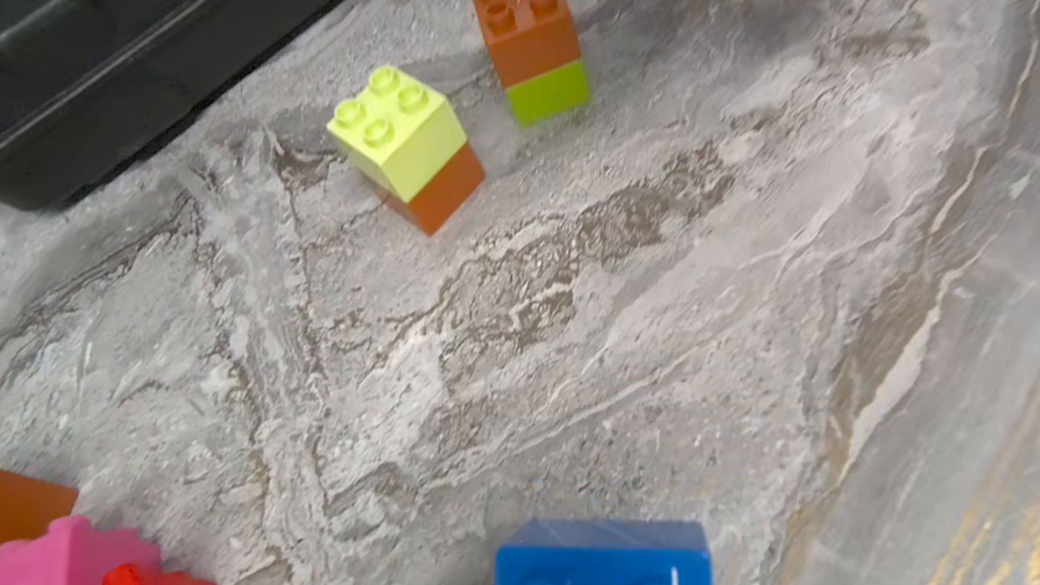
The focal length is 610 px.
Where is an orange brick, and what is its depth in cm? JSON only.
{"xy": [521, 2], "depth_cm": 21.8}
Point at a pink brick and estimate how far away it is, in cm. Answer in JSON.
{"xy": [43, 576], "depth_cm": 16.1}
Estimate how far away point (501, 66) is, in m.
0.22
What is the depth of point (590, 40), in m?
0.26
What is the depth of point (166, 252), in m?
0.25
